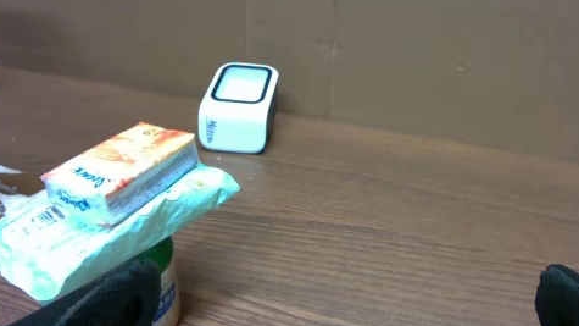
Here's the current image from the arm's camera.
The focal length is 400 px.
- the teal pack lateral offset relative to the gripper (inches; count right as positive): -6.1
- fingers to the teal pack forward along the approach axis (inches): 3.5
